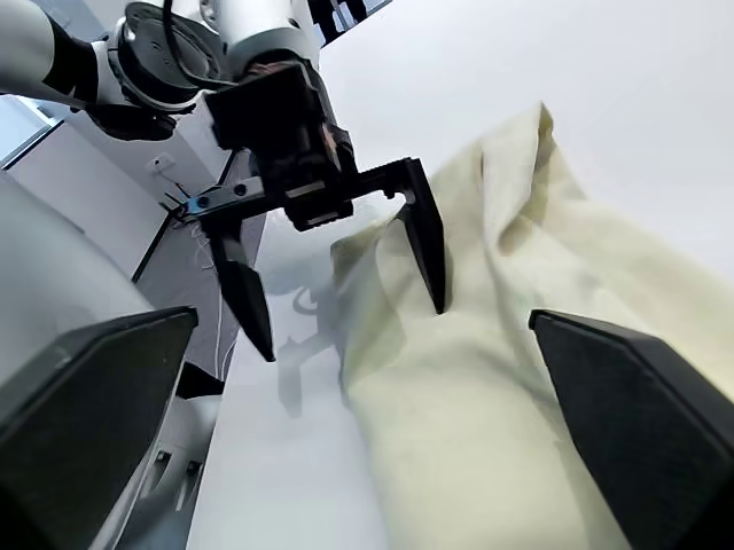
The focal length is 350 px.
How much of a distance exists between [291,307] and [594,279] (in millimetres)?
188

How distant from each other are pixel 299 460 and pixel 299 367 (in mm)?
55

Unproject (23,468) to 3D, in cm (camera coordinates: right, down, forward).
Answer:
(-4.7, 2.4, 4.6)

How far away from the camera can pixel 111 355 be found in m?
0.065

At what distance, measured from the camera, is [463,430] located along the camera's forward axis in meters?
0.141

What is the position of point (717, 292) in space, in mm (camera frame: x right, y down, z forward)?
(128, -1, 127)

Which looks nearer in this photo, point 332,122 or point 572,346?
point 572,346

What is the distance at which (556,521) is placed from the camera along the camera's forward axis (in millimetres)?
112

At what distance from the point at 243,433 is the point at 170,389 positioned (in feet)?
0.453

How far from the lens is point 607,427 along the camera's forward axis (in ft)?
0.226

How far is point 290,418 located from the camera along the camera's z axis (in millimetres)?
196

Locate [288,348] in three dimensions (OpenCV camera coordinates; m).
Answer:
(-0.054, 0.036, 0.231)

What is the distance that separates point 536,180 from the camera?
0.196m

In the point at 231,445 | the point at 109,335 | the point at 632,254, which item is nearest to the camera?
the point at 109,335

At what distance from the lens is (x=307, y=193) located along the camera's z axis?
0.177m

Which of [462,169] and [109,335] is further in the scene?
[462,169]

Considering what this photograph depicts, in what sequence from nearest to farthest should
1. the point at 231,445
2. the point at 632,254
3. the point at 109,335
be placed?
1. the point at 109,335
2. the point at 632,254
3. the point at 231,445

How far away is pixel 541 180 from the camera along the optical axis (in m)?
0.195

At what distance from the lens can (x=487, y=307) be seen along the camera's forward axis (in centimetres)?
16.1

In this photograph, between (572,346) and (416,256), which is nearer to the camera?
(572,346)

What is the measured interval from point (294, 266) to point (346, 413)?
0.482 ft

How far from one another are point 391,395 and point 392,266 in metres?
0.072

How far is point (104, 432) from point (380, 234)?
0.183 metres
